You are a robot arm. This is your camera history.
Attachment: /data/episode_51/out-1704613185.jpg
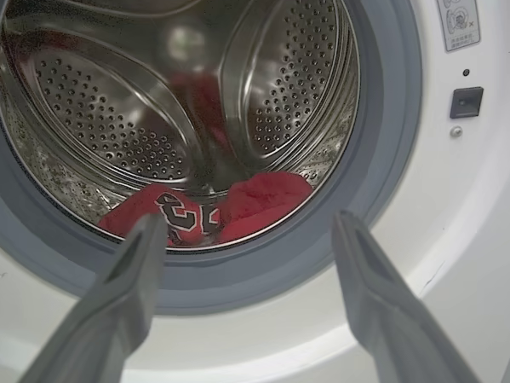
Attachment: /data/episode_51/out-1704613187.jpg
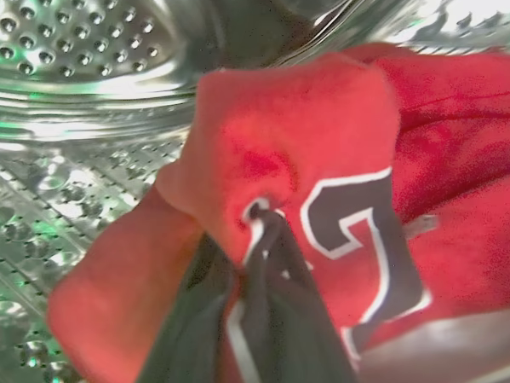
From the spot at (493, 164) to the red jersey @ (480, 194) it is 2.0cm.
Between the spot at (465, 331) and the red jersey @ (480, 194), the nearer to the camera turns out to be the spot at (465, 331).
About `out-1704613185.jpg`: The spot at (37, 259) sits 33.0cm from the camera.
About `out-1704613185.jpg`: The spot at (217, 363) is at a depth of 40.7cm.
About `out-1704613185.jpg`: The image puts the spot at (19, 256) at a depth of 32.4cm.
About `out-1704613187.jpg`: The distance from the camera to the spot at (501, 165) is 20.1cm.
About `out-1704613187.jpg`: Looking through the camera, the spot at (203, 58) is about 36.5cm away.
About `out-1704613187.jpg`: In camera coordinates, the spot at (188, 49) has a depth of 35.6cm.
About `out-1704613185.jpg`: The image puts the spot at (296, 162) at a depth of 72.7cm.
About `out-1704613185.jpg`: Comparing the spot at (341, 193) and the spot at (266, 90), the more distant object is the spot at (266, 90).
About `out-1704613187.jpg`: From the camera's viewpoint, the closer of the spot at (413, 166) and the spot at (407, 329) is the spot at (407, 329).
